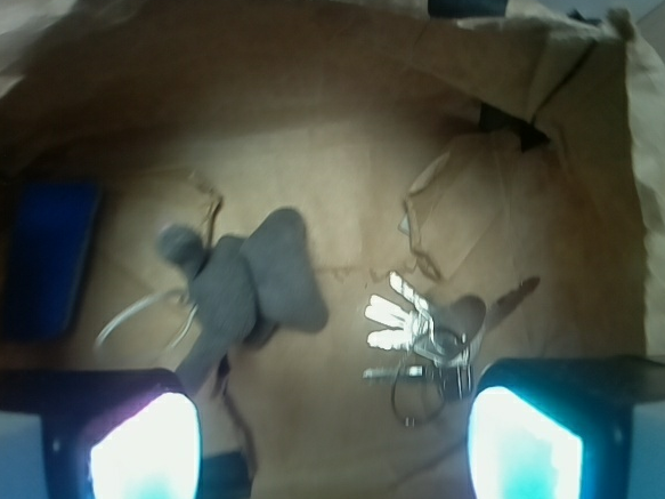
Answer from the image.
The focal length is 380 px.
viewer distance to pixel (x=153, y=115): 17.2 cm
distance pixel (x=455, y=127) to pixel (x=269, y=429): 18.0 cm
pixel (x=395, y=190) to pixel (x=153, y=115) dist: 12.3 cm
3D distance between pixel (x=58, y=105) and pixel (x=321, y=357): 15.8 cm
